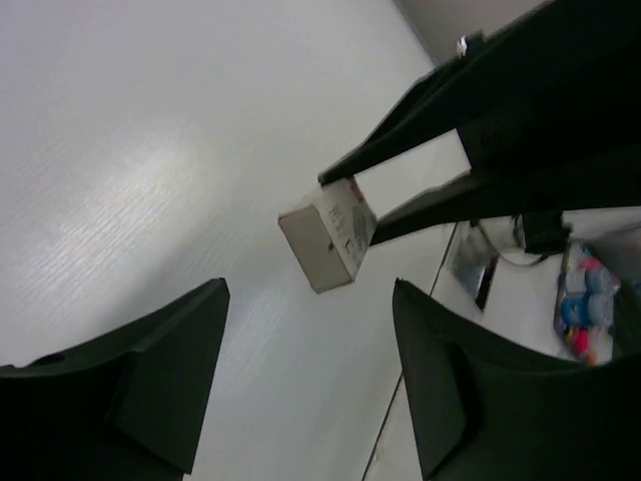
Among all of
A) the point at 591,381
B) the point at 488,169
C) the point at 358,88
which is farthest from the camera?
the point at 358,88

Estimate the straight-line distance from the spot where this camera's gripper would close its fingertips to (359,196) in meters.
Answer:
0.049

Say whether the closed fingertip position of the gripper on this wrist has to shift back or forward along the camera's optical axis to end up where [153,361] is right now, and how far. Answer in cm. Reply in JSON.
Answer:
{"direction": "back", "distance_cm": 6.0}

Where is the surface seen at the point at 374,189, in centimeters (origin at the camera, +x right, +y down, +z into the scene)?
(6.6, -6.8, 52.3)

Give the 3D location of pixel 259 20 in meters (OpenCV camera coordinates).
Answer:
(-0.075, -0.257, 0.455)

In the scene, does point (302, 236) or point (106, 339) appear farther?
point (302, 236)

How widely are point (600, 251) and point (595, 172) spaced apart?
925 millimetres

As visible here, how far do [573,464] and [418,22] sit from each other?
0.815 meters

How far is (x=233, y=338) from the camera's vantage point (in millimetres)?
360

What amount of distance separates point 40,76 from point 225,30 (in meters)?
0.194

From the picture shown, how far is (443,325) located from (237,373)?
0.297m

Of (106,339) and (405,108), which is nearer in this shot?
(106,339)

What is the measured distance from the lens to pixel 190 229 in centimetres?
35.4

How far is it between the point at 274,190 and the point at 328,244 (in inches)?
11.81

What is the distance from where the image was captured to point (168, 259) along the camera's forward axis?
336 millimetres

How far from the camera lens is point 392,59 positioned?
61.2cm

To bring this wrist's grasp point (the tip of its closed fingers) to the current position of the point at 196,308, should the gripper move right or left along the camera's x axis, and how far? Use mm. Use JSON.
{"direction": "left", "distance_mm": 32}

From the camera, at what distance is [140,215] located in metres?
0.329

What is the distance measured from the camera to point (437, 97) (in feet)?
0.481

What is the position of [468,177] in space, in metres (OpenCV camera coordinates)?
(0.066, -0.029, 0.179)

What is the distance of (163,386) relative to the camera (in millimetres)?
94

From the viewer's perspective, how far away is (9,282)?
0.870ft

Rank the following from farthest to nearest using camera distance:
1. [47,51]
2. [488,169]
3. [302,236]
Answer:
[47,51] → [488,169] → [302,236]

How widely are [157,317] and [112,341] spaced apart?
0.017m

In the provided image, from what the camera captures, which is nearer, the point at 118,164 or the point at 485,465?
the point at 485,465

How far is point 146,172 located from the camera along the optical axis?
1.111 feet

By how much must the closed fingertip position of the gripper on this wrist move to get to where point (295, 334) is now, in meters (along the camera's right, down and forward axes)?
(-0.022, 0.077, 0.254)
